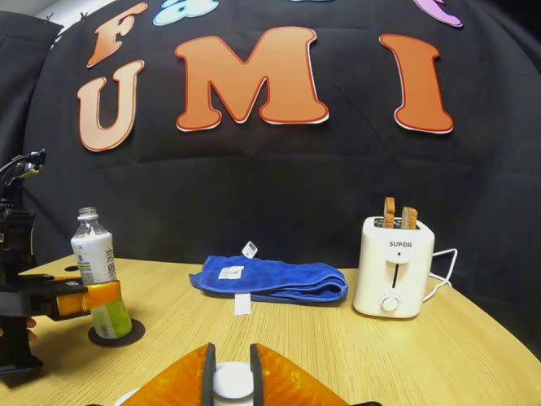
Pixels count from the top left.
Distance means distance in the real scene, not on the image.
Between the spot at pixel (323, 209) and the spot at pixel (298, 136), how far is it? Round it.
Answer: 19 centimeters
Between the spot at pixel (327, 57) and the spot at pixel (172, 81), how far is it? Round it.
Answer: 39 centimeters
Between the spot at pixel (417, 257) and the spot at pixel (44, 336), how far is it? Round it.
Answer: 59 centimeters
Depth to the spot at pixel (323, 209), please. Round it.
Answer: 56 centimeters
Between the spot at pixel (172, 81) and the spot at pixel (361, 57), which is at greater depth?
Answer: the spot at pixel (172, 81)
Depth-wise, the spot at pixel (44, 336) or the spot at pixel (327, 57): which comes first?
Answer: the spot at pixel (44, 336)
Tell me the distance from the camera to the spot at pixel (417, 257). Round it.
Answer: 33 centimeters
